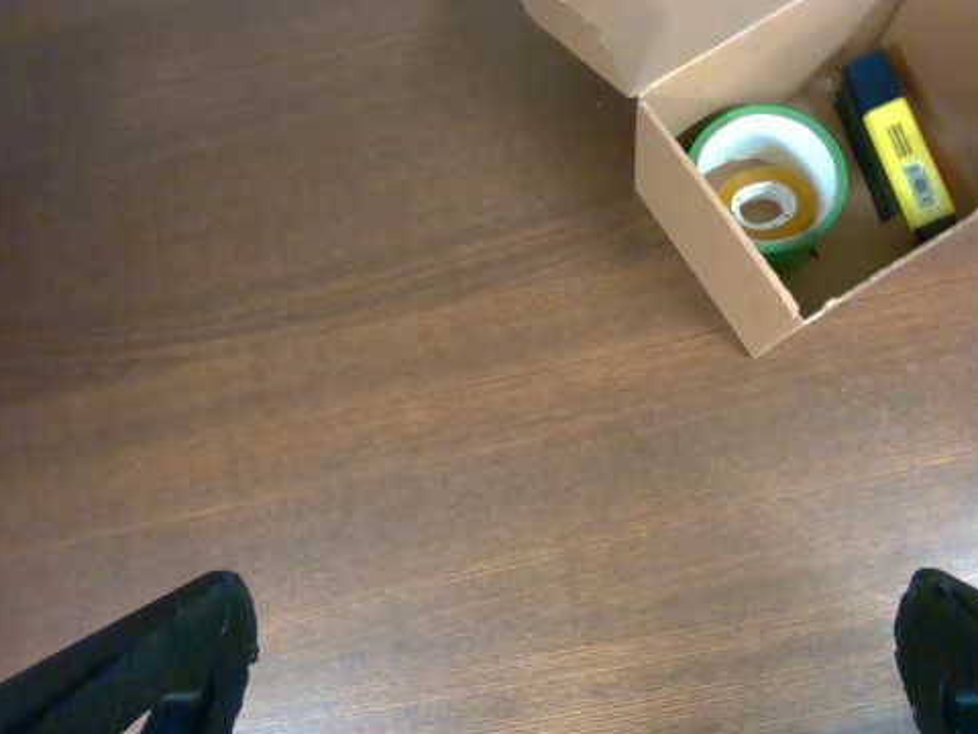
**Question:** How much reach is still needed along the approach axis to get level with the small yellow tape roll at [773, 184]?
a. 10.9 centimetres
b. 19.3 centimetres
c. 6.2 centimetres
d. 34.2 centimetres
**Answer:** d

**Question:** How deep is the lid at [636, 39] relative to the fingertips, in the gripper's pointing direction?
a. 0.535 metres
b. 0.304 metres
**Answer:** b

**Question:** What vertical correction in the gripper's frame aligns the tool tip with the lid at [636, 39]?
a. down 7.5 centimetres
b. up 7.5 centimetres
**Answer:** b

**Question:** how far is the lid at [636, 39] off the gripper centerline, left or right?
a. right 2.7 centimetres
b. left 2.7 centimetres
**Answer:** a

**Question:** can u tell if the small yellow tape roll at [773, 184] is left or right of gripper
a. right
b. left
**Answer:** a

